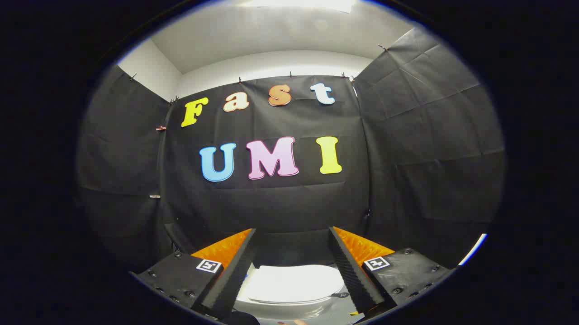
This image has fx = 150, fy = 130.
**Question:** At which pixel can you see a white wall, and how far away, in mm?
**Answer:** (271, 63), 1398 millimetres

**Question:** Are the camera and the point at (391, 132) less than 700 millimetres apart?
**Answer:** No.

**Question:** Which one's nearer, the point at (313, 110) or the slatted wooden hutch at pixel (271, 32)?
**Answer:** Not in this picture.

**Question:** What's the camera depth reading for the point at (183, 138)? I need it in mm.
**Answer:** 967

